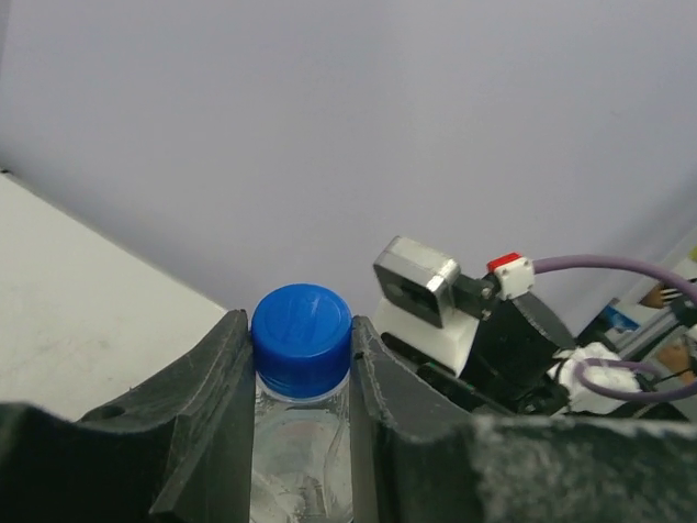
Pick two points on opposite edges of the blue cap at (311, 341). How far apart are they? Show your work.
Actual size: about 2.4 cm
Edges: (254, 341), (349, 341)
Size in the image = 349 - 254 = 95 px
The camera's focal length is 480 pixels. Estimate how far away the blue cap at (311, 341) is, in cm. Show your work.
Depth = focal length * actual size / size in the image = 480 * 2.4 / 95 = 12.1 cm
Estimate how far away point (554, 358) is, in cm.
29.1
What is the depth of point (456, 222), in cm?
70.7
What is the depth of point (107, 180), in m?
0.790
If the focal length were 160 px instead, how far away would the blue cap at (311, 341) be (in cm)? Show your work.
Depth = focal length * actual size / size in the image = 160 * 2.4 / 95 = 4.0 cm
